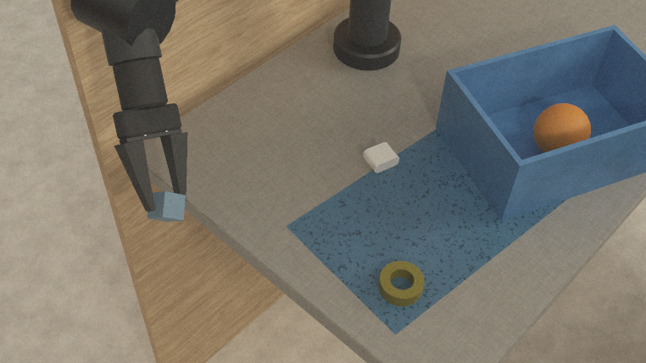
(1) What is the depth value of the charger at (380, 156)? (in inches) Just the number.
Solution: 45.8
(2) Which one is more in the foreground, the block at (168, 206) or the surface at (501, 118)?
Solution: block at (168, 206)
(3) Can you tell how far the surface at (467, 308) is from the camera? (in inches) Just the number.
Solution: 40.3
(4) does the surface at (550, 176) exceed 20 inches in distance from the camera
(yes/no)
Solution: Yes.
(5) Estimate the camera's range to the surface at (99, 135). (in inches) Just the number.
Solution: 47.9
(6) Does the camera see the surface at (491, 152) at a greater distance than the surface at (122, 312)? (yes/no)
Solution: No.
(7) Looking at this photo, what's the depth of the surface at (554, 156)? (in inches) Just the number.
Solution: 41.0
